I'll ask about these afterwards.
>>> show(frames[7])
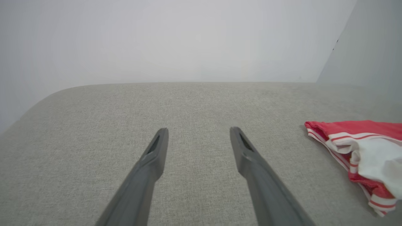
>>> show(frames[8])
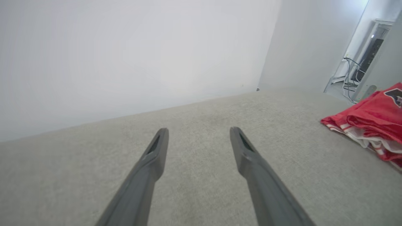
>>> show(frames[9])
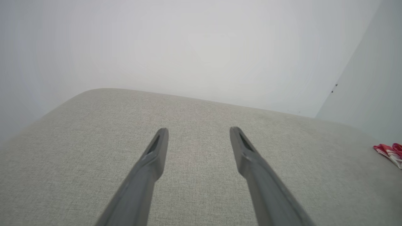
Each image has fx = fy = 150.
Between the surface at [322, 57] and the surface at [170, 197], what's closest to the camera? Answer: surface at [170, 197]
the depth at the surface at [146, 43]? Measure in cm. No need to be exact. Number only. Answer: 62
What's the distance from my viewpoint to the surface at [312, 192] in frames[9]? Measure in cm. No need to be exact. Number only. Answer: 26
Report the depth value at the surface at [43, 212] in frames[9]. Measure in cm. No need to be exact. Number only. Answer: 18
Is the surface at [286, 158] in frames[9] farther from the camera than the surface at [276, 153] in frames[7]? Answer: Yes
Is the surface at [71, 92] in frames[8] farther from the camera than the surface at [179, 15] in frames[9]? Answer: No
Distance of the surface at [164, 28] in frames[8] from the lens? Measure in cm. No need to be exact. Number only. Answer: 44
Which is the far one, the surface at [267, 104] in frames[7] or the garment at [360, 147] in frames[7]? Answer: surface at [267, 104] in frames[7]
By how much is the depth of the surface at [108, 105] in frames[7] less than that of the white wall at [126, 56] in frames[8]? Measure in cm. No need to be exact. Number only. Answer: 9
